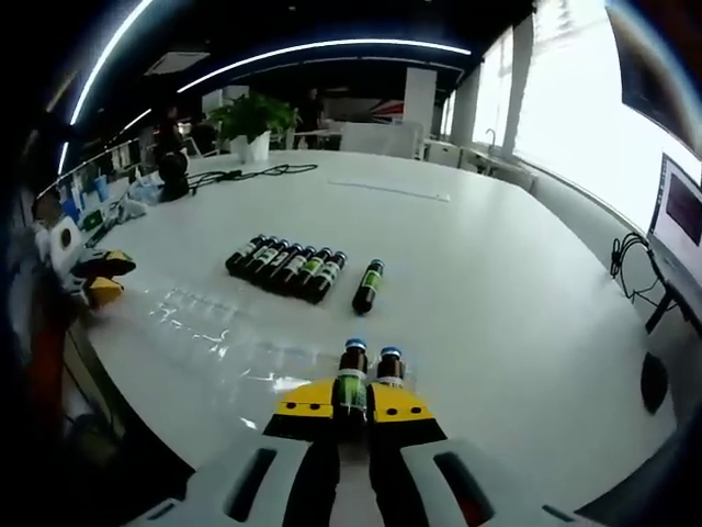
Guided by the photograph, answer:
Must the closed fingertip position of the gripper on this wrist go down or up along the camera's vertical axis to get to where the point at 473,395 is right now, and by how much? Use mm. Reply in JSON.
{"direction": "down", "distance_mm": 41}

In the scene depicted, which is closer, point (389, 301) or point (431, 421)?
point (431, 421)

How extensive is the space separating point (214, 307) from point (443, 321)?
8.83 inches

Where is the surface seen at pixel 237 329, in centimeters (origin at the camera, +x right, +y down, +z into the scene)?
(-10.9, 5.4, 17.8)

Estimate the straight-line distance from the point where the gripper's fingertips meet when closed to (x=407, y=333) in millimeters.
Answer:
70

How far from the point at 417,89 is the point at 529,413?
6082 millimetres

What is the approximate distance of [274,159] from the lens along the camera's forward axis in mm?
860

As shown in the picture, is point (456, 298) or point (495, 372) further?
point (456, 298)

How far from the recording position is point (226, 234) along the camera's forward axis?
1.036 ft

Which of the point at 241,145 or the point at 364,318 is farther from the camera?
the point at 241,145

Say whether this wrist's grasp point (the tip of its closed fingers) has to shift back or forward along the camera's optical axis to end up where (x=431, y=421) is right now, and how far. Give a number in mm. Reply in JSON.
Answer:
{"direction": "back", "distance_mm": 59}

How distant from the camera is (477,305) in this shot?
0.223 metres

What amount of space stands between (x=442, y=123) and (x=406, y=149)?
5.169 m

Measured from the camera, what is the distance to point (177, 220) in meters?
0.363

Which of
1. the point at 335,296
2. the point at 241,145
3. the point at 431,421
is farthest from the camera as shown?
the point at 241,145

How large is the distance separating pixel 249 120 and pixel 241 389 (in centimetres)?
92.4

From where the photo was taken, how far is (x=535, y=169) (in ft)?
4.477

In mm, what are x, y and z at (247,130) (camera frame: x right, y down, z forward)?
(-448, -542, 706)

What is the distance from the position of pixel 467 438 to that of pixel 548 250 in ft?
1.386

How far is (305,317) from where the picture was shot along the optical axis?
0.198 meters

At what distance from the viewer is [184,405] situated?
0.109 meters

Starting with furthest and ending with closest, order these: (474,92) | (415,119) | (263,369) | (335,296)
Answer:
(415,119) → (474,92) → (335,296) → (263,369)

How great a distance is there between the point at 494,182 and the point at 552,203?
752 millimetres

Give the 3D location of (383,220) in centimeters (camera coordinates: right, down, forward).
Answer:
(3.6, -8.1, 38.0)

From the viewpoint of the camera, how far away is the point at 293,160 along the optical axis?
83.0cm

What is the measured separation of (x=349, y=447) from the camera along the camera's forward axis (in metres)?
0.101

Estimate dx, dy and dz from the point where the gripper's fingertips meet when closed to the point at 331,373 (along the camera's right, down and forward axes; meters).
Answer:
(-0.033, 0.022, 0.028)
